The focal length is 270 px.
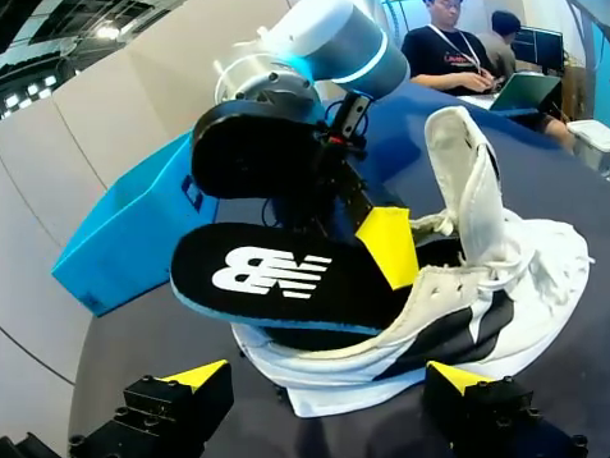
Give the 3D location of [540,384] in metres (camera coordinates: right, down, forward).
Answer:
(0.173, 0.110, 0.117)

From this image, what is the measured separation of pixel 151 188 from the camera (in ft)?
1.006

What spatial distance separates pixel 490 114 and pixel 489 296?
554 mm

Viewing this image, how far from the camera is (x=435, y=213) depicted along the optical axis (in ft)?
0.964

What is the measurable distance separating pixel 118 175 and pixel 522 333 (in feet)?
9.065

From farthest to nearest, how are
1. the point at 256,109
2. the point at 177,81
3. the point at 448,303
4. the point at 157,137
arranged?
the point at 157,137, the point at 177,81, the point at 256,109, the point at 448,303

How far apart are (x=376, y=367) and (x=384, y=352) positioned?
0.051 feet

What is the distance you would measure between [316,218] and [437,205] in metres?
0.196

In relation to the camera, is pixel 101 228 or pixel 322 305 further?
pixel 101 228

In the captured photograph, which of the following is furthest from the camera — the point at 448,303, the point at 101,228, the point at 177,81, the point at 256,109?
the point at 177,81

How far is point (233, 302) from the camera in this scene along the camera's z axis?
10.9 cm

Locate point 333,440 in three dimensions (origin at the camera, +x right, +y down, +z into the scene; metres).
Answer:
(0.017, 0.154, 0.153)

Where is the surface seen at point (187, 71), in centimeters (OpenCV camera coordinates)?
(-106.2, -142.7, 194.7)

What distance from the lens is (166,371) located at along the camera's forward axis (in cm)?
25.5

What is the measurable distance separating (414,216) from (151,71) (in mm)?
2687

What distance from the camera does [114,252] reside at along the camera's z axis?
1.116ft

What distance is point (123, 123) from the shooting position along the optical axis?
6.452ft

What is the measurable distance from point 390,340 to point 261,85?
22.2 centimetres

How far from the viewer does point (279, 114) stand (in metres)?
0.162

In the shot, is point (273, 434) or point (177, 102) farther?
point (177, 102)

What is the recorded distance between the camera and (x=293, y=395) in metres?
0.169

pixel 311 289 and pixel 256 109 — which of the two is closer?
pixel 311 289

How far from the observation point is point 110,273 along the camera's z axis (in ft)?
1.177
